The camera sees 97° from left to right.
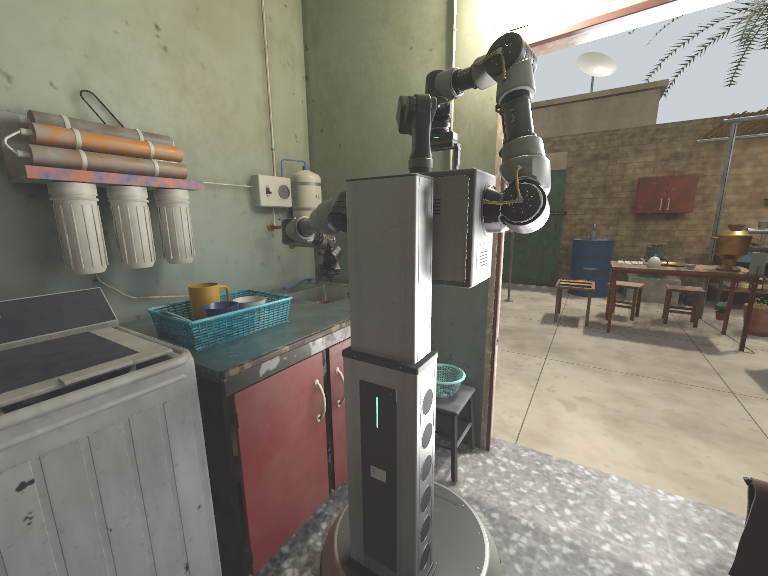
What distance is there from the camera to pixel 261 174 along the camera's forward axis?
1816 mm

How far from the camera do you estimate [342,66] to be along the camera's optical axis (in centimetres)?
186.4

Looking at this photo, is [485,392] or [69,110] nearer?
[69,110]

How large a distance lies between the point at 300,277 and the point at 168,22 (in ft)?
4.31

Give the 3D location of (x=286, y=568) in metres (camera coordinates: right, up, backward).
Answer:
(-0.350, -1.008, -1.211)

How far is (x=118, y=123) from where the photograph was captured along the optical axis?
126.3 cm

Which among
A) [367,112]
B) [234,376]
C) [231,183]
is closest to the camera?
[234,376]

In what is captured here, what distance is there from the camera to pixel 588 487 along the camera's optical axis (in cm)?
156.0

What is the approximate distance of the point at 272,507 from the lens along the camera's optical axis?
1084 millimetres

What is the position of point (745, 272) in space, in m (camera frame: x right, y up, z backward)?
(3.271, 0.140, -3.051)

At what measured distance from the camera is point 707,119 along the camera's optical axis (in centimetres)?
621.4

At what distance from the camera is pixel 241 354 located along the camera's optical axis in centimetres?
100.7

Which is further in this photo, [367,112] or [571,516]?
[367,112]

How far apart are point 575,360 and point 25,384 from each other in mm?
3331

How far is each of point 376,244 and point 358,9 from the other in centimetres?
168.7

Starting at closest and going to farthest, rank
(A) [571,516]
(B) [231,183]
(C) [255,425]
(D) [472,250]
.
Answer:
1. (D) [472,250]
2. (C) [255,425]
3. (A) [571,516]
4. (B) [231,183]

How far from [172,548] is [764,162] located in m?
7.03

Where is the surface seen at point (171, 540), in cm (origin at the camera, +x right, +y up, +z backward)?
(-53.9, -64.1, -85.6)

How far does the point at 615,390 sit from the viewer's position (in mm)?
2432

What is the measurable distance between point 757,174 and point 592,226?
1.95 meters

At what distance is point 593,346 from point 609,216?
10.531ft

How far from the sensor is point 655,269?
3318mm

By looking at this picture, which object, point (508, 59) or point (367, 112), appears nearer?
point (508, 59)
